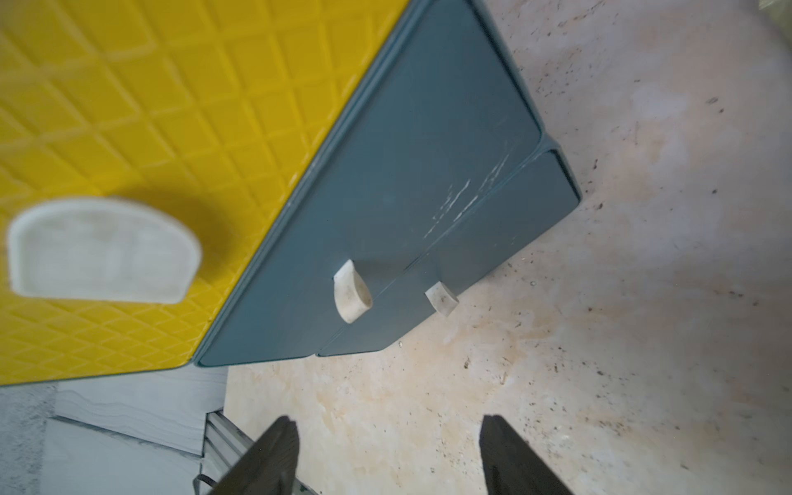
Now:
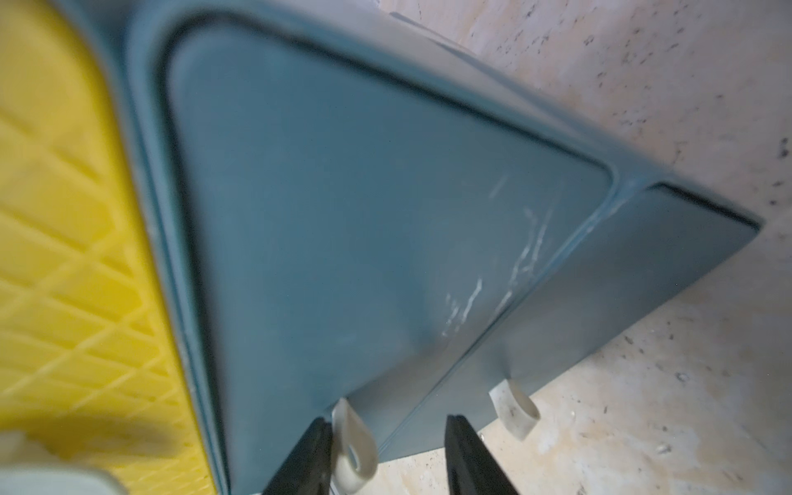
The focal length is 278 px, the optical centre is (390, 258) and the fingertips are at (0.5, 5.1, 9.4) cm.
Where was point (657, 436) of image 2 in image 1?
[515, 318]
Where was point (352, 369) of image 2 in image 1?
[367, 240]
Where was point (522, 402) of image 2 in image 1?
[450, 293]
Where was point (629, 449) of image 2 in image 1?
[499, 329]
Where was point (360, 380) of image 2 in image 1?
[364, 255]
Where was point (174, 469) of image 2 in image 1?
[196, 301]
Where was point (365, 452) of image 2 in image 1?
[364, 297]
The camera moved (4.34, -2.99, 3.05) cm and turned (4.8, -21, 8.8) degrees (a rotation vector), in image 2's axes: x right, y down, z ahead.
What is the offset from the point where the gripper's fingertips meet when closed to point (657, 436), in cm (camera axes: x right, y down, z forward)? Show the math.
Same point in image 1: (515, 318)
Lens distortion: small
With the camera's turn undone = (515, 318) rotated by (-4.8, 21, -8.8) degrees = (689, 329)
Shift in y = 329 - 436 = -107 px
Pixels from centre = 329 - 258 = 71 px
Depth = (focal length * move down - pixels from centre * move ahead) / shift = (278 * (-2.99) - 71 * 3.05) / (-107) = (-831.22 - 216.55) / (-107) = -1047.77 / (-107) = 9.8 cm
Right of the camera: about 9.5 cm
Down from the camera: about 5.9 cm
From the fingertips = (right, down, depth) - fingertips = (9.5, 5.9, 9.8) - (0.5, 5.1, 9.4) = (9.0, 0.8, 0.4) cm
Between the fingers? no
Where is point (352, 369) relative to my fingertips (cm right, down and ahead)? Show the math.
Same point in image 1: (367, 240)
Lens distortion: small
With the camera's turn undone = (367, 240) rotated by (-4.8, 21, -8.8) degrees = (470, 259)
Shift in x = 470 - 352 = 118 px
Pixels from centre = 470 - 390 = 80 px
Depth = (focal length * move right - pixels from centre * move ahead) / shift = (278 * 4.34 - 80 * 3.05) / 118 = (1206.52 - 244) / 118 = 962.52 / 118 = 8.2 cm
Right of the camera: about -1.1 cm
Down from the camera: about 3.0 cm
From the fingertips = (right, down, depth) - fingertips = (-1.1, 3.0, 8.2) - (0.5, 5.1, 9.4) = (-1.6, -2.1, -1.2) cm
Between the fingers? no
